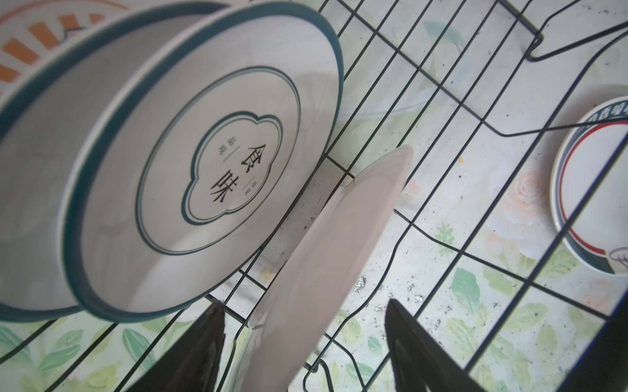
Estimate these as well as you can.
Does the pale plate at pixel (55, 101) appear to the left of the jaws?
yes
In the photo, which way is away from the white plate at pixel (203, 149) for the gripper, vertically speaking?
down
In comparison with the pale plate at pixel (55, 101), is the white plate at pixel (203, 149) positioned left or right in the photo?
right
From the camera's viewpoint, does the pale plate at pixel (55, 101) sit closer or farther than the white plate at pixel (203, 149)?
closer
